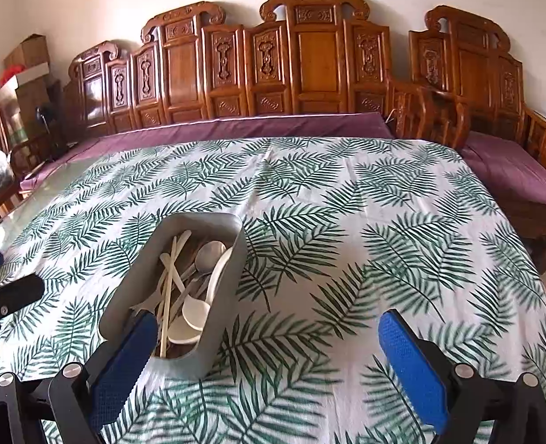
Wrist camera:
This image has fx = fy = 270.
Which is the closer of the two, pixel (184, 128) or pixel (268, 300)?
It's pixel (268, 300).

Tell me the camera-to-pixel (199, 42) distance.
1153 millimeters, roughly.

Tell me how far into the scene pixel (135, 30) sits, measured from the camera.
It's about 1173 millimeters away.

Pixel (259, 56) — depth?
I'd say 1152 millimeters.

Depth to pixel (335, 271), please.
Close to 332 millimeters.

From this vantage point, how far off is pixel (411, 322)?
It's roughly 261 millimeters from the lens.

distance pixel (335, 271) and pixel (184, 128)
Around 1151 millimeters.

